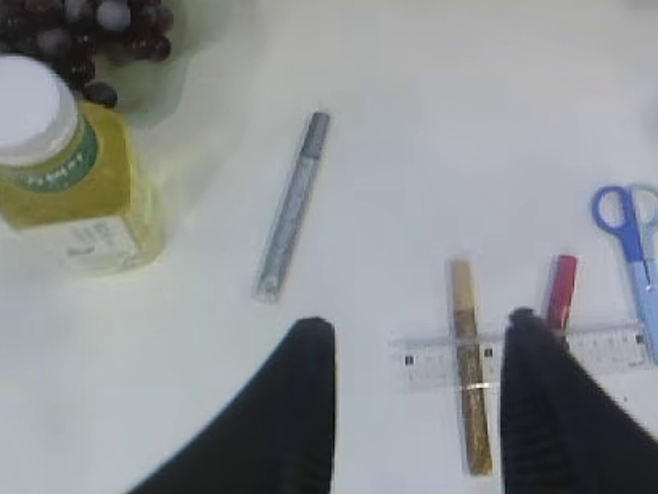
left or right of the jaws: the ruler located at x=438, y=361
right

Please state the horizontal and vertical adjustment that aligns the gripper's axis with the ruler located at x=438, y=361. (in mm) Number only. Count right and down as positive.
[15, 216]

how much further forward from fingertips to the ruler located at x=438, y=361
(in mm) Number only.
311

